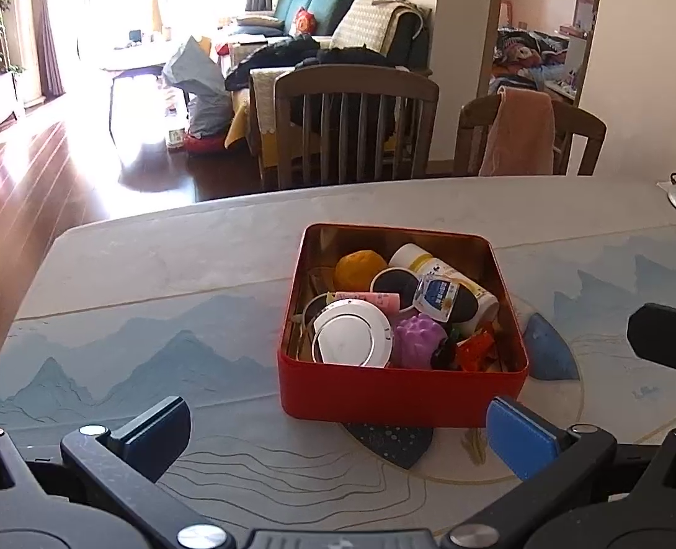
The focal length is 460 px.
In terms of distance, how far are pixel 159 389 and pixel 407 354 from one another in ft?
0.646

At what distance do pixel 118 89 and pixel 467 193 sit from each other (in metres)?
3.048

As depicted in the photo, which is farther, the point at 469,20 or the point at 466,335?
the point at 469,20

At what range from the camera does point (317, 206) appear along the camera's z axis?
22.91 inches

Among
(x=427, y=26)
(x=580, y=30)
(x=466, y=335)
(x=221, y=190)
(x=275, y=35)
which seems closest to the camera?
(x=466, y=335)

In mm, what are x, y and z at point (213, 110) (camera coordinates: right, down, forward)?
(-648, -858, 2254)

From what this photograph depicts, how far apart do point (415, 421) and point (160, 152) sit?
104.55 inches

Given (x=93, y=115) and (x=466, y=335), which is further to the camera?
(x=93, y=115)

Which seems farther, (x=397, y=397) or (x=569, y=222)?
(x=569, y=222)

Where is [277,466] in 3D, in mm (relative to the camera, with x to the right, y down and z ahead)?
(-42, 132, 300)

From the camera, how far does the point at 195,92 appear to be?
7.170ft

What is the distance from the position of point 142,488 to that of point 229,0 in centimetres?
479.8

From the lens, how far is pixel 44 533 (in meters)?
0.052

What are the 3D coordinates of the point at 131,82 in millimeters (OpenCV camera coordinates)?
(-1450, -1366, 2851)

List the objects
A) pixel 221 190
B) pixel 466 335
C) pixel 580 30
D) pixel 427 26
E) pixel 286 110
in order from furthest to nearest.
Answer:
pixel 580 30 > pixel 221 190 > pixel 427 26 > pixel 286 110 > pixel 466 335

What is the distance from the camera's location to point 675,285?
490 mm

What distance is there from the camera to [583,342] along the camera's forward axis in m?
0.407

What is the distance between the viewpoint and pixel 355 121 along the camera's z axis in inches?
50.12

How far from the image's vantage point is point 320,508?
27.5 cm

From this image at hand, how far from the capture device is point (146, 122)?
290.5 cm

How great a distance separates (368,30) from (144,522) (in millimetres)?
2292

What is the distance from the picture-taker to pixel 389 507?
0.911 ft

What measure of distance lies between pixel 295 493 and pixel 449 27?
2.127m
